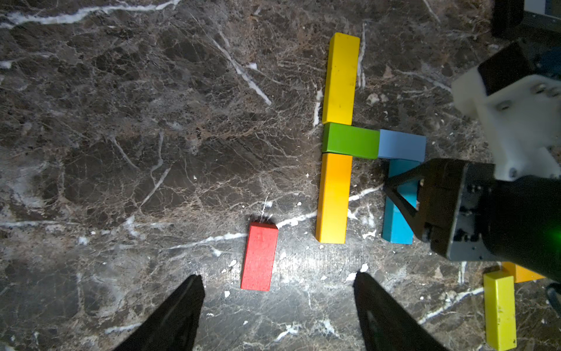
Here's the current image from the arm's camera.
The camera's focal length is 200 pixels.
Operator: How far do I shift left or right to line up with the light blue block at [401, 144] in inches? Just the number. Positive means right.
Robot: 6
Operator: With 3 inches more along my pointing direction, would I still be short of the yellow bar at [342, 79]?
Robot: yes
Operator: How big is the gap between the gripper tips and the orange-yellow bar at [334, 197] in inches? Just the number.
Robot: 5
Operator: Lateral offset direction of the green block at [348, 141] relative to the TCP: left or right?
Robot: right
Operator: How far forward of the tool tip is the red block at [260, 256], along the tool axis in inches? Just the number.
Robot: 3
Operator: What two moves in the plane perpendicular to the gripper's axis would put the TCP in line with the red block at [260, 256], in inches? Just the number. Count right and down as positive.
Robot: -1, 3
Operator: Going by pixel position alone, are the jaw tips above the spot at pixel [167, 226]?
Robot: no
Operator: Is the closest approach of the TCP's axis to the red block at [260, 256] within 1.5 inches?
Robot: no
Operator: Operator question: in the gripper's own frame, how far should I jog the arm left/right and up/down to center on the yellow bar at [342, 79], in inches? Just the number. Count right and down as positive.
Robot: 3, -3
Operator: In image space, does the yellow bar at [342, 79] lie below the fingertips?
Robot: no
